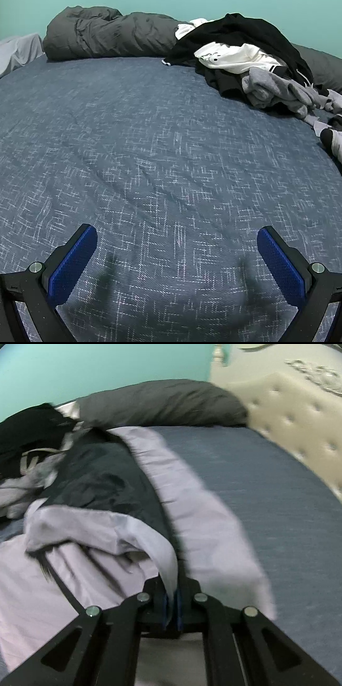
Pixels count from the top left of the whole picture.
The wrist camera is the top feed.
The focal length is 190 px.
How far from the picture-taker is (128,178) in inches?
8.00

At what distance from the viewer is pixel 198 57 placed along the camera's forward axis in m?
0.491

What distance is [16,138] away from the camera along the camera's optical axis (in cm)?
24.6

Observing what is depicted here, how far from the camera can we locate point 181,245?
0.520 ft

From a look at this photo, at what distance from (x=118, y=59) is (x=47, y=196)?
60.2cm

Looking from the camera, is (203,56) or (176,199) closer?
(176,199)

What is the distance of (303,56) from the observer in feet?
1.889

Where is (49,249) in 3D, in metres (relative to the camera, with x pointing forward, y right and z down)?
(0.137, -0.107, 0.069)

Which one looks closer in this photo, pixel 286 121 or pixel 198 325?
pixel 198 325

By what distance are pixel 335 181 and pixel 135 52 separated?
70.4 cm

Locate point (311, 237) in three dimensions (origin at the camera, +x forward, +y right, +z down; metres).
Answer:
(0.164, 0.153, 0.074)

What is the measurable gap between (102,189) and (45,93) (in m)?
0.374

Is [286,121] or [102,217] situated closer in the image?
[102,217]

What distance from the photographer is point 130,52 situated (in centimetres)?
60.6

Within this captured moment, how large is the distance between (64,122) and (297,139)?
413 millimetres

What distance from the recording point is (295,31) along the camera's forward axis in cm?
72.5

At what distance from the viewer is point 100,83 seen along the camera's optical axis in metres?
0.421
